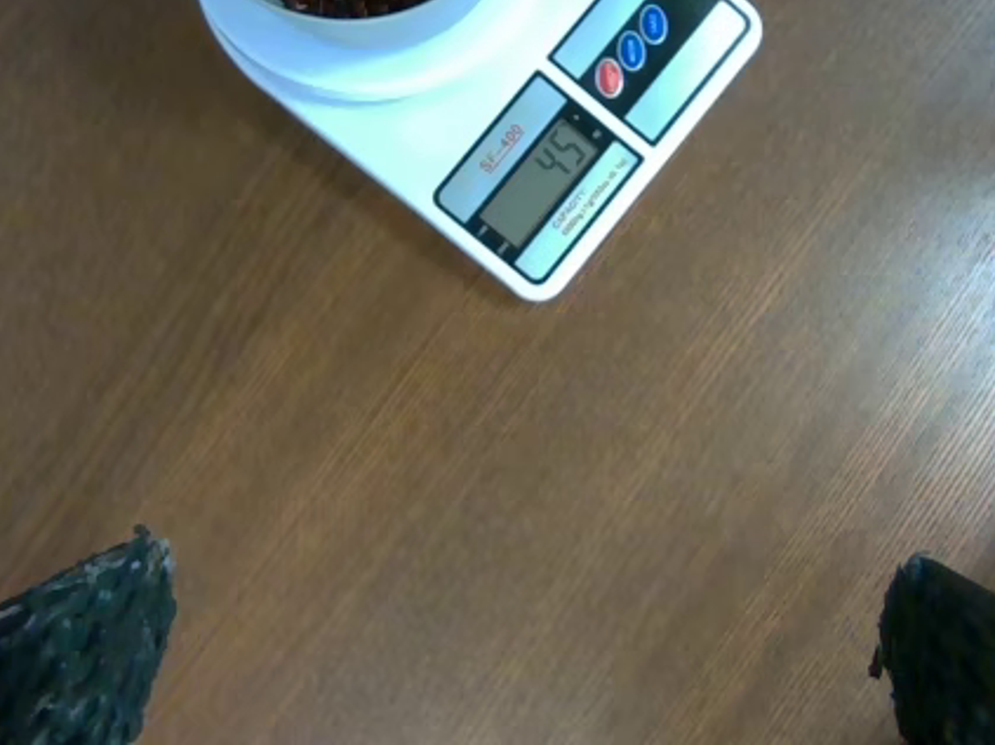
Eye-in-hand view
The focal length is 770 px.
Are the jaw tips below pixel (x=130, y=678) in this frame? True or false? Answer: False.
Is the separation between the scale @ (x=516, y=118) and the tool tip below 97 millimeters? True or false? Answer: false
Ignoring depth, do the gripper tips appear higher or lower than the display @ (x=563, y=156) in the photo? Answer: The gripper tips are lower in the photo.
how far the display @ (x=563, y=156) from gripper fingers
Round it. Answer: Around 9 inches to the display @ (x=563, y=156).
